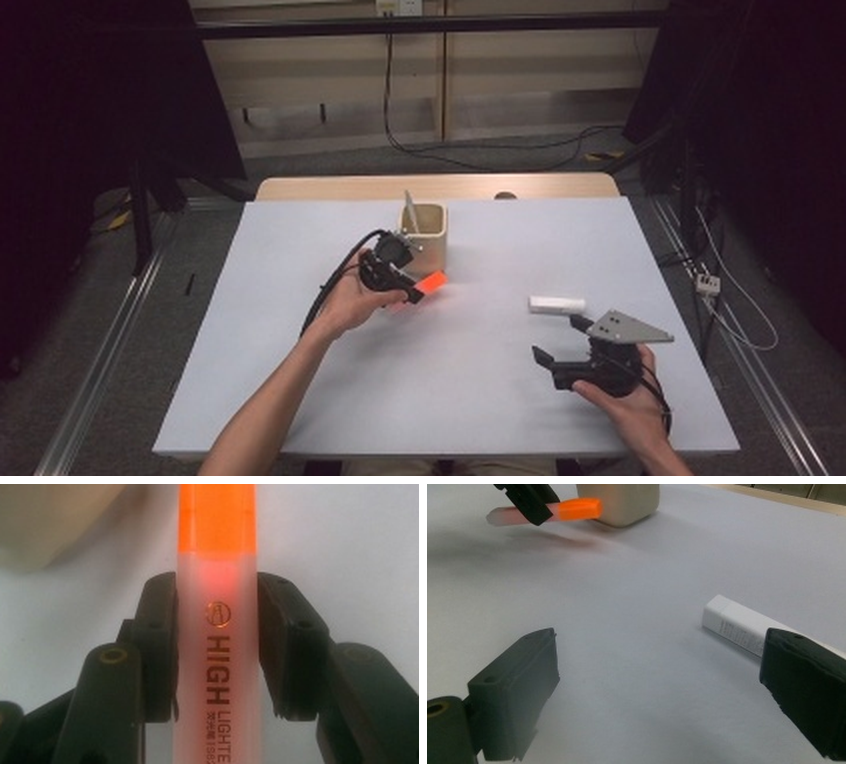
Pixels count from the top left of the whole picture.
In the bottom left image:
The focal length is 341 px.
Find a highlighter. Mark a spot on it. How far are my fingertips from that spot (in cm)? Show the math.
Where the fingertips would meet: at (215, 599), depth ~ 11.2 cm
Highlighter: at (217, 586), depth ~ 8.1 cm
Forward = object depth - fingertip depth = 8.1 - 11.2 = -3.1 cm
Right of the fingertips ~ -0.2 cm
Down from the fingertips ~ -0.5 cm
Distance = sqrt(forward**2 + right**2 + down**2) = sqrt((-3.1)**2 + (-0.2)**2 + (-0.5)**2) = 3.1 cm
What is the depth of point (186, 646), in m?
0.080
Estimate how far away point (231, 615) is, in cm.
8.0
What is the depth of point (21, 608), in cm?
12.8
